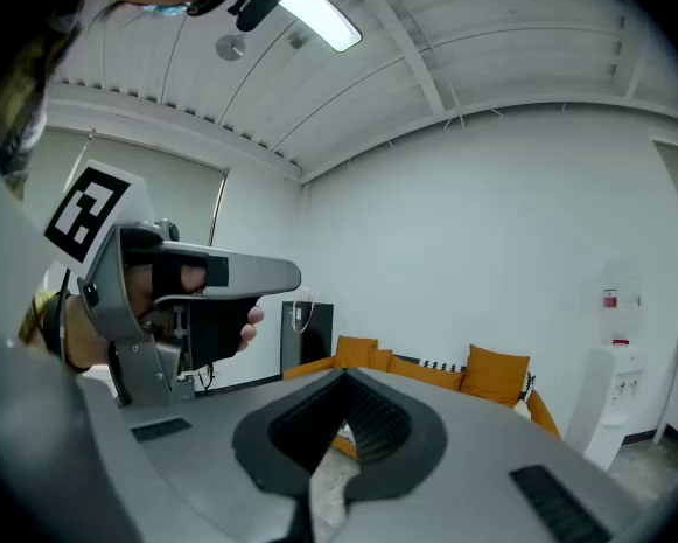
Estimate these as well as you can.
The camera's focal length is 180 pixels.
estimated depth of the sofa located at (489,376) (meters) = 0.70
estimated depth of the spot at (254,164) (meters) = 1.88
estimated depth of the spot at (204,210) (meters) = 1.58
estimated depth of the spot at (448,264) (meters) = 1.13
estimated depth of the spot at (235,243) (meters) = 1.69
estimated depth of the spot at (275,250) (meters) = 2.01
